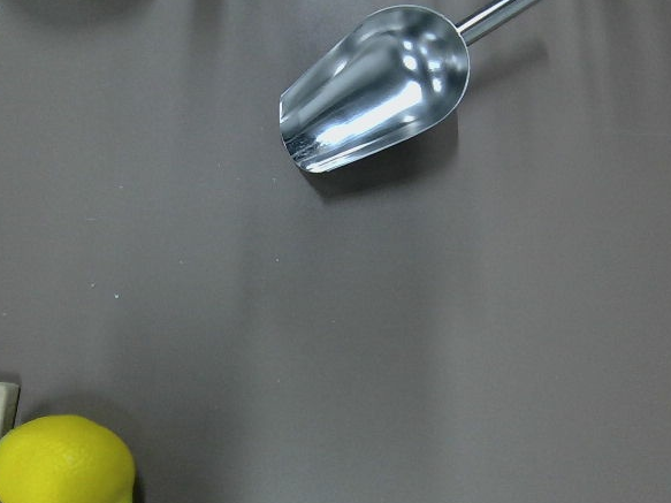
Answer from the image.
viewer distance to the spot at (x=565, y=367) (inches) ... 15.3
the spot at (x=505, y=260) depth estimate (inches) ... 15.9
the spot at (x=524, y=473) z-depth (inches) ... 14.7
